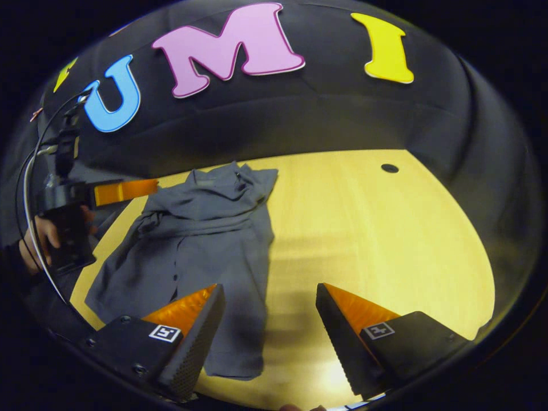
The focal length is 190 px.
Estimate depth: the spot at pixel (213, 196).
Roughly 47.8 centimeters from the viewpoint.
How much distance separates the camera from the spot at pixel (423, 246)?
It's about 25.8 centimeters away.
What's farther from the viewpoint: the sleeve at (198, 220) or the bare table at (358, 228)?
The sleeve, I'd say.
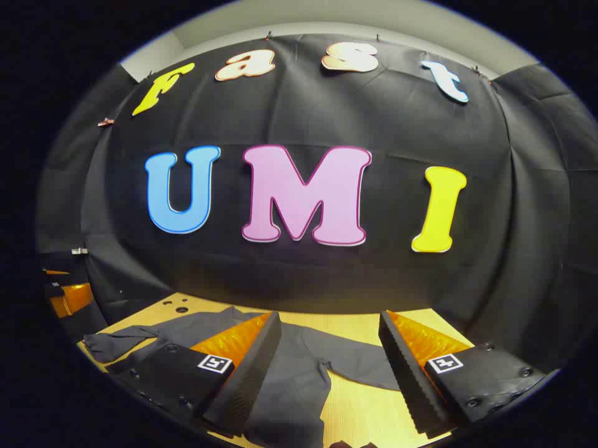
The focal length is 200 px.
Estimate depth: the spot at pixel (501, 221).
Roughly 49.6 centimeters from the viewpoint.
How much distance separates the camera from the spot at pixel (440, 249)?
It's about 55.6 centimeters away.
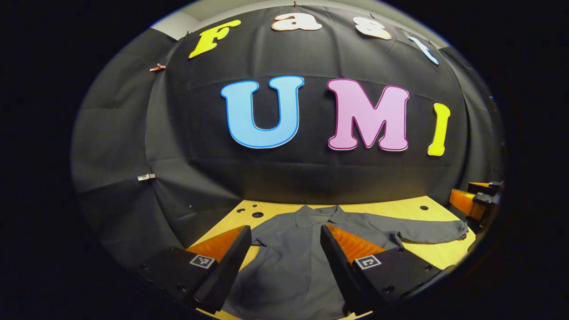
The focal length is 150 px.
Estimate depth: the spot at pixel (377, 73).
Roughly 36.4 centimeters from the viewpoint.
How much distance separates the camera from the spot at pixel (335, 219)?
It's about 51.0 centimeters away.
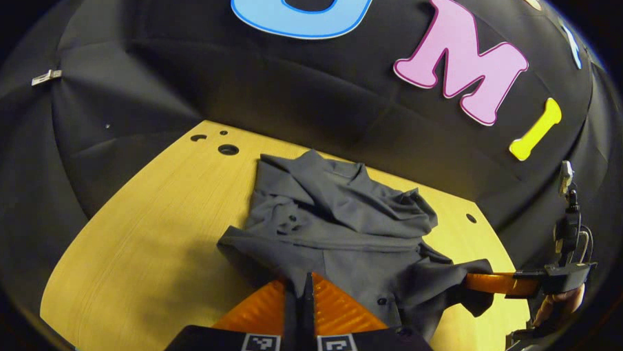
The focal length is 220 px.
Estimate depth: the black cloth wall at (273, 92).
Roughly 51.5 centimeters from the viewpoint.
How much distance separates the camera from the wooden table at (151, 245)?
It's about 25.4 centimeters away.
